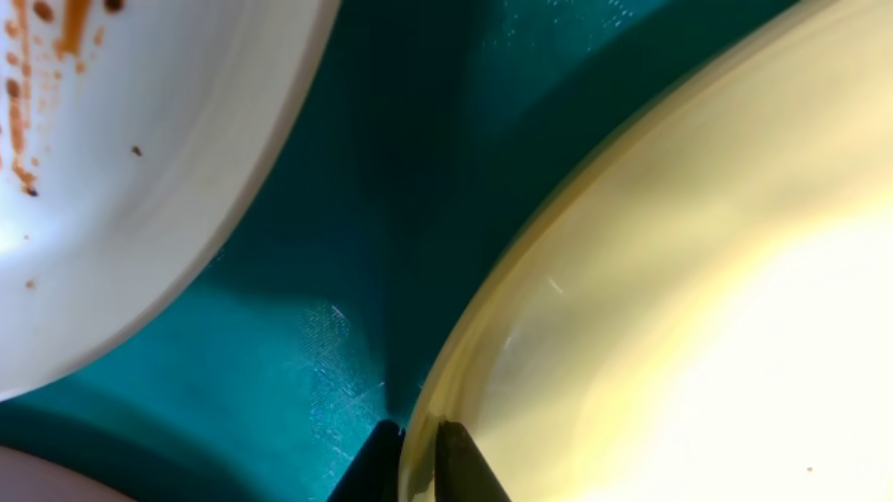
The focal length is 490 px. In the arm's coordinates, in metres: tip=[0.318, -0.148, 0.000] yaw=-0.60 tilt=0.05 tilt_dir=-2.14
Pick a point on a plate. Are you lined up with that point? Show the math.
Plate: at (688, 302)
Spot straight below the gripper: (415, 442)
Error right in the image: about 0.048 m
Error up in the image: about 0.031 m
Image right, in the arm's axes = (cos(yaw), sin(yaw)) = (cos(-0.60), sin(-0.60)) = (0.825, -0.565)
Image up, in the arm's axes = (-sin(yaw), cos(yaw)) = (0.565, 0.825)
Move = error right * image right + error up * image up = 0.048 * (0.825, -0.565) + 0.031 * (0.565, 0.825) = (0.057, -0.002) m
Target = tip + move = (0.318, -0.148) + (0.057, -0.002) = (0.375, -0.150) m
Length of the move = sqrt(0.057^2 + (-0.002)^2) = 0.057 m
Lined up (within 0.02 m)? 0.057 >= 0.02, so no
